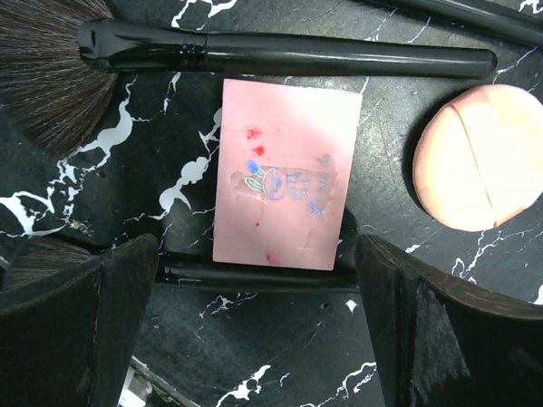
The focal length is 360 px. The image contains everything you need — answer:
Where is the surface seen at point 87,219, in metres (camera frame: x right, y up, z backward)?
(-0.079, -0.007, -0.153)

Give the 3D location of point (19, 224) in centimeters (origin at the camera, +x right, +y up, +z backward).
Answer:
(-10.8, -0.9, -15.2)

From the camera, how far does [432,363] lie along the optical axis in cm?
8.1

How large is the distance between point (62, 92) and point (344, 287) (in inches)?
5.44

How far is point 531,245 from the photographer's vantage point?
0.17m

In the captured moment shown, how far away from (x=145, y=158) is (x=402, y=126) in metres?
0.11

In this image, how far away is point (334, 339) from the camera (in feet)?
0.58

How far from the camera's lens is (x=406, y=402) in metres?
0.10

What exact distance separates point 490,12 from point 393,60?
39mm

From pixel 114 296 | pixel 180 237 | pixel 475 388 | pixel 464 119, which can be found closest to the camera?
pixel 475 388

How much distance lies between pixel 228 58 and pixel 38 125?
75mm

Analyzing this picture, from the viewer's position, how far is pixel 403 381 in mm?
99

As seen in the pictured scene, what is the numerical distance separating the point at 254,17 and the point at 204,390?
17.6cm

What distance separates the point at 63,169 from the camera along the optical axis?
146mm

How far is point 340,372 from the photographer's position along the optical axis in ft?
0.60

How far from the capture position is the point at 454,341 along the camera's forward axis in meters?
0.07

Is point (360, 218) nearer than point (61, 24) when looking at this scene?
No

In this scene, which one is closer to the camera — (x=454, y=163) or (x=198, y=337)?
(x=454, y=163)

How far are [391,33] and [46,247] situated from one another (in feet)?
0.54

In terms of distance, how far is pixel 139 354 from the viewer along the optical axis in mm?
175

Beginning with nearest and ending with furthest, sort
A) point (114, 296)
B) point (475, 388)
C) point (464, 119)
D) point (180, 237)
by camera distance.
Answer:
1. point (475, 388)
2. point (114, 296)
3. point (464, 119)
4. point (180, 237)

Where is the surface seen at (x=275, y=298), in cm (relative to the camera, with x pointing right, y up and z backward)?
(0.2, -4.5, -16.8)
